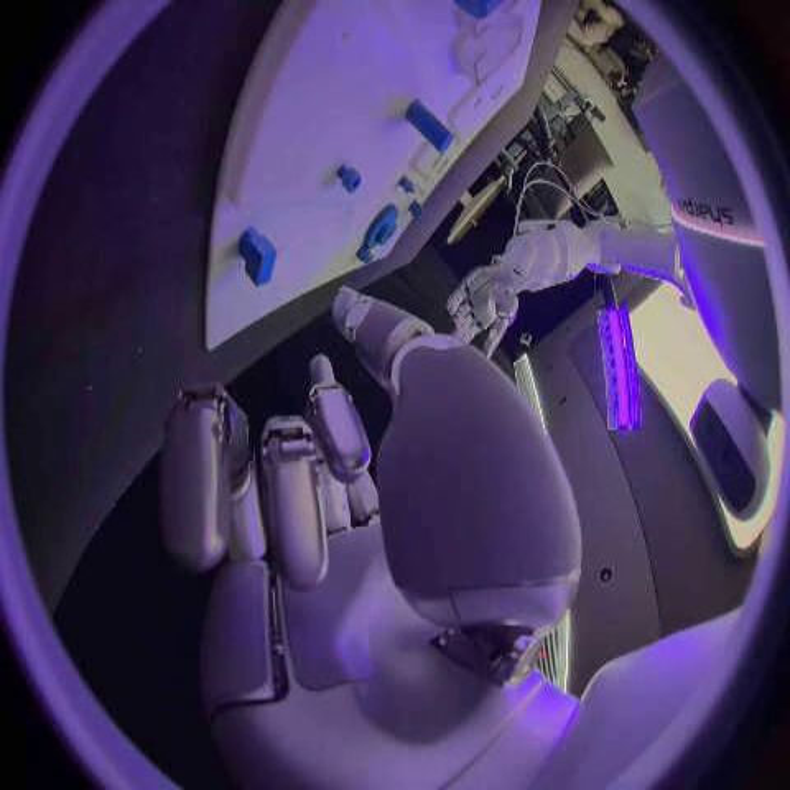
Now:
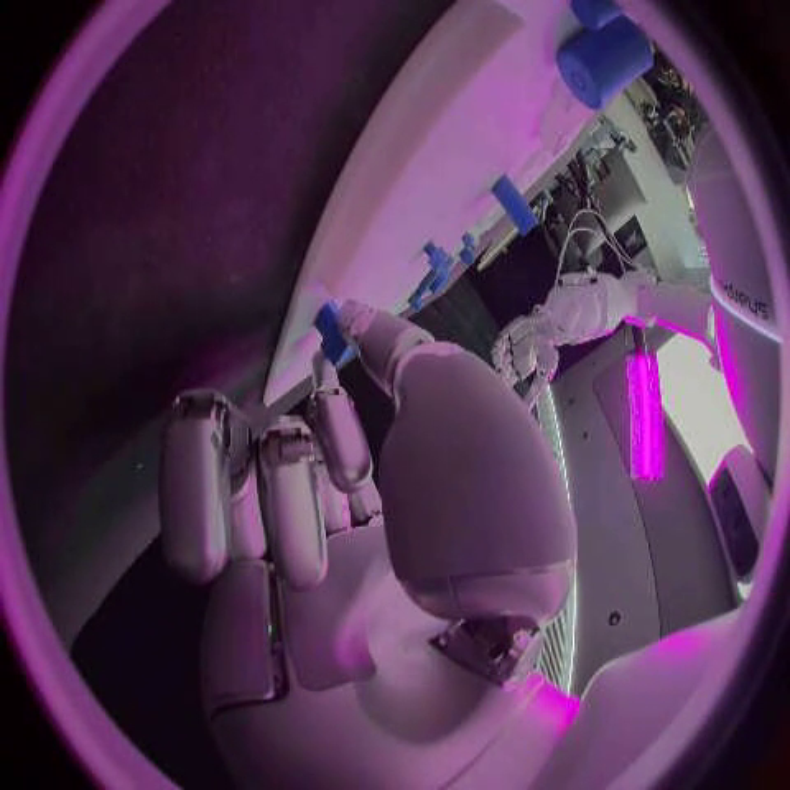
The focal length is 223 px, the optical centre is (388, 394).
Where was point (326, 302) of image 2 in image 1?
[246, 229]
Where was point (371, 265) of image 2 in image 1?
[273, 181]
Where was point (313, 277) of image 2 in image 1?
[224, 198]
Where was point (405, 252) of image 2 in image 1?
[315, 174]
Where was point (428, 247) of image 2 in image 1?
[341, 171]
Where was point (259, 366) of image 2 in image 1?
[193, 301]
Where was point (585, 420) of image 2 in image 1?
[562, 384]
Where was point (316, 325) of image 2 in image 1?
[241, 253]
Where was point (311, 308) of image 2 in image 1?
[231, 234]
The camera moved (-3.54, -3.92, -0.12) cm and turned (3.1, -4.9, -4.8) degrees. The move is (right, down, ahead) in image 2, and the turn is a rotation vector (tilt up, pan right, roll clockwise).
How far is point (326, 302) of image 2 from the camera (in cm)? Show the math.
In image 1: (246, 229)
Lens distortion: too large to triangulate
Depth ≈ 11.5 cm
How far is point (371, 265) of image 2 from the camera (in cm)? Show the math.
In image 1: (273, 181)
Lens distortion: too large to triangulate
Depth ≈ 9.5 cm
